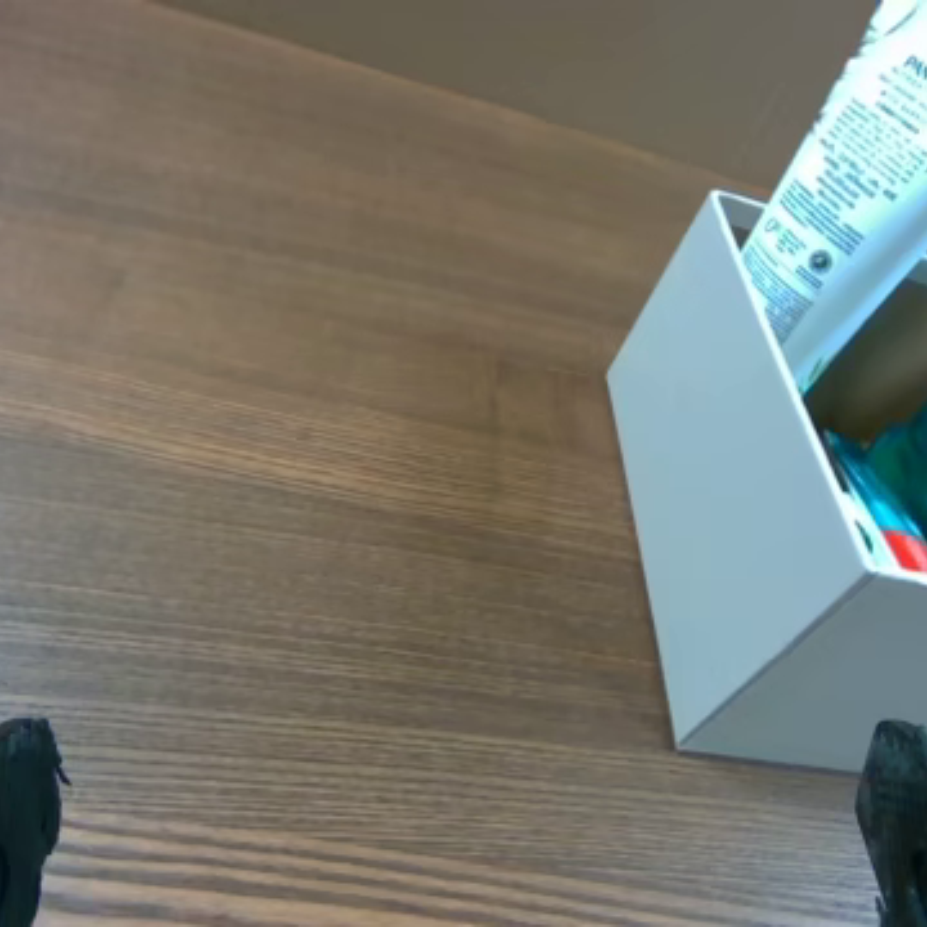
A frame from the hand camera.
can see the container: YES
